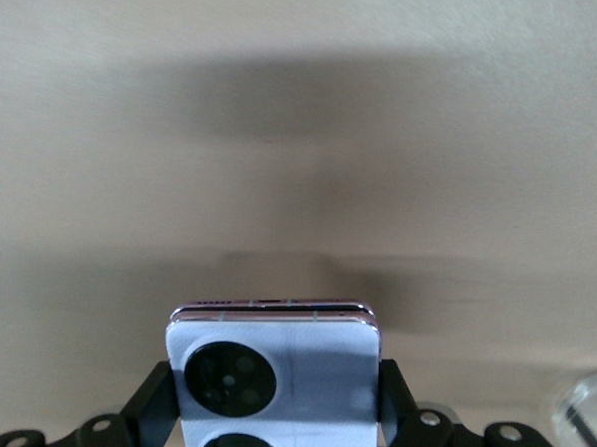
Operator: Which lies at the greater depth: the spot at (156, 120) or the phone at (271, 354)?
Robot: The spot at (156, 120).
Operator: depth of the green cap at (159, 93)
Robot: I can't see the green cap here.
